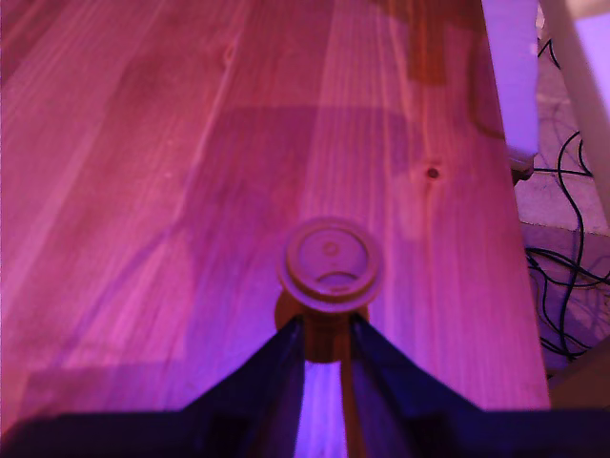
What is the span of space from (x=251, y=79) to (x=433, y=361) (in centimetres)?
14.5

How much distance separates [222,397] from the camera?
8.2 cm

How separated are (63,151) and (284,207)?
0.295ft

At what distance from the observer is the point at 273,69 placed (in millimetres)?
206

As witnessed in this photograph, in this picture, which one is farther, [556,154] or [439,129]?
[556,154]

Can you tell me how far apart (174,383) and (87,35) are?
0.18 meters

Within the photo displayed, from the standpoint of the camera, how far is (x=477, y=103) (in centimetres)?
20.2

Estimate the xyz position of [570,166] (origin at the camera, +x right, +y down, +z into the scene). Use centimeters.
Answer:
(68.6, -17.3, 113.0)

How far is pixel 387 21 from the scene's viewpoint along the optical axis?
234 mm

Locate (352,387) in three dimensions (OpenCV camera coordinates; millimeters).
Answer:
(13, 46, 128)

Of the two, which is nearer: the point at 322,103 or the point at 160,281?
the point at 160,281

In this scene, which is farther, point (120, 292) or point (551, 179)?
point (551, 179)

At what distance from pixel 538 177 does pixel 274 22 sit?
3.499ft

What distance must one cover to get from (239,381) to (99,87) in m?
0.16

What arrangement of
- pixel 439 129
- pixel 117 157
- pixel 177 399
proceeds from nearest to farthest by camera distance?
1. pixel 177 399
2. pixel 117 157
3. pixel 439 129

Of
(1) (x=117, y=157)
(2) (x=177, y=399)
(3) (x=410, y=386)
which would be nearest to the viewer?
(3) (x=410, y=386)

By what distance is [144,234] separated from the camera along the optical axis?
152mm

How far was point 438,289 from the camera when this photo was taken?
0.15m

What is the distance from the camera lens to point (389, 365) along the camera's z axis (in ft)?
0.30

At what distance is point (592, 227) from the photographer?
3.383 feet

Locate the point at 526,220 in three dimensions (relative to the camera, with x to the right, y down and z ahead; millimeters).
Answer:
(520, -28, 1029)

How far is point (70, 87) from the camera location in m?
0.19

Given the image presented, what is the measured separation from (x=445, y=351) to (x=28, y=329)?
5.08 inches
